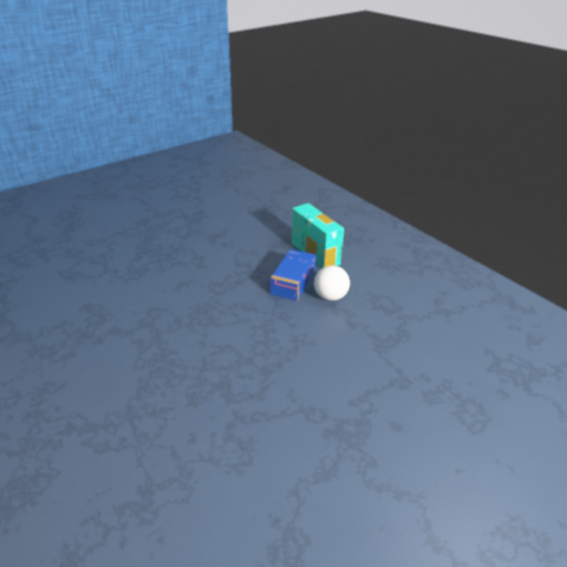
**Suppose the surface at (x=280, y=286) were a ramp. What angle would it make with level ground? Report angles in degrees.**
89°

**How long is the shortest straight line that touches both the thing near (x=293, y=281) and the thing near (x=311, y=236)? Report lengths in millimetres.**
12 mm

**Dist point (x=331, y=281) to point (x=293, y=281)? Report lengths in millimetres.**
47 mm

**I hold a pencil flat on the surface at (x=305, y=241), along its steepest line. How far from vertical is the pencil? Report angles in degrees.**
0°

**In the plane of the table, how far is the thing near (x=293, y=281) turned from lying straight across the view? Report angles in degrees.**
69°

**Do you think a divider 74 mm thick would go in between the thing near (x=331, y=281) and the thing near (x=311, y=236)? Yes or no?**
no

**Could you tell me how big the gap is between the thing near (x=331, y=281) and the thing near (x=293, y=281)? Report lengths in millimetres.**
14 mm

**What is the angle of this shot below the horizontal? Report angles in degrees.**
37°

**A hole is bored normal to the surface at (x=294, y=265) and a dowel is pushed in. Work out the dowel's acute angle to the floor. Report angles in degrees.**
90°

